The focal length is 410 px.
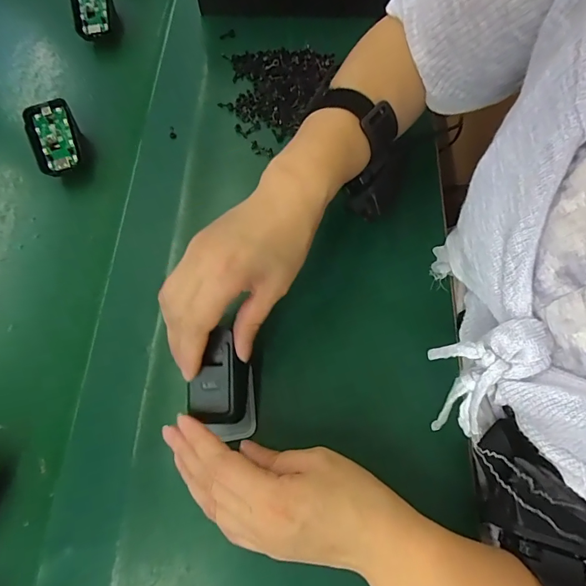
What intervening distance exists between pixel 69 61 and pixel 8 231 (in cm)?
21.2

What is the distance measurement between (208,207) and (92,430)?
21.5 centimetres

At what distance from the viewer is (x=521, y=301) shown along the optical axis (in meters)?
0.199

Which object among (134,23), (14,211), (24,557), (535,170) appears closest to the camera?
(535,170)

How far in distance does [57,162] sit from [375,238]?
308 millimetres

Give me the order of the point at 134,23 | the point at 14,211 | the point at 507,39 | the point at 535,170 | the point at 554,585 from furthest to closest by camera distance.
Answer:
the point at 134,23, the point at 14,211, the point at 507,39, the point at 554,585, the point at 535,170

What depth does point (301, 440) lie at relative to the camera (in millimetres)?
311

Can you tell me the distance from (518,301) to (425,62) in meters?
0.201

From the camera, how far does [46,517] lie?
291 mm

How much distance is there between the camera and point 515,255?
0.195 metres

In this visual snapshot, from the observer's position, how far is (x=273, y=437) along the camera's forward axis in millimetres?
311

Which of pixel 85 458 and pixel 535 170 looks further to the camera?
pixel 85 458

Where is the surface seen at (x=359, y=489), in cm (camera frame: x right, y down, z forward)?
(3.8, 11.1, 23.2)

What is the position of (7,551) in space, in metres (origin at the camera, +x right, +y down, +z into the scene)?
(-0.198, 0.180, 0.284)

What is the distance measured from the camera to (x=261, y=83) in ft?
1.424

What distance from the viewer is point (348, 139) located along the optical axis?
0.934 ft

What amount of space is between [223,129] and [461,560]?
1.318 ft

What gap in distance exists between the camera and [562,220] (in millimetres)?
184

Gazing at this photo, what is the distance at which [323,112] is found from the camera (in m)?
0.296

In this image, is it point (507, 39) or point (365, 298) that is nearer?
point (507, 39)

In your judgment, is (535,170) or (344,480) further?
(344,480)

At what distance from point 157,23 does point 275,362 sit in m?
0.438

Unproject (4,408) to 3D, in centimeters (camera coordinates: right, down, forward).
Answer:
(-22.5, 9.0, 31.9)
